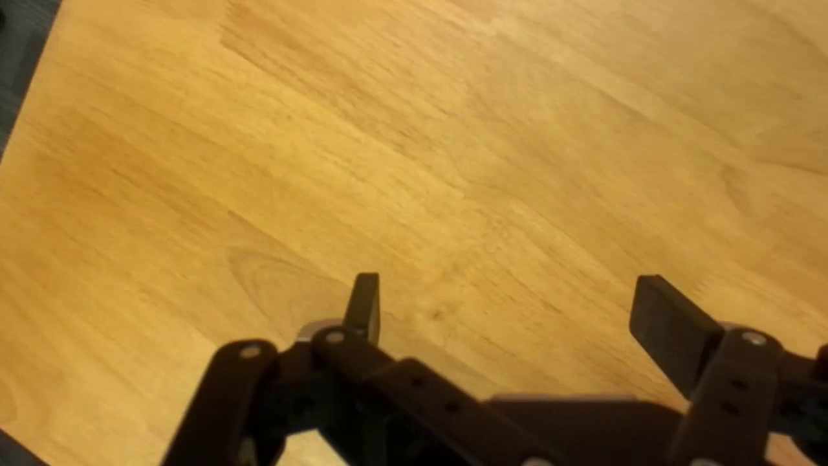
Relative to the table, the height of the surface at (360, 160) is 0 centimetres.
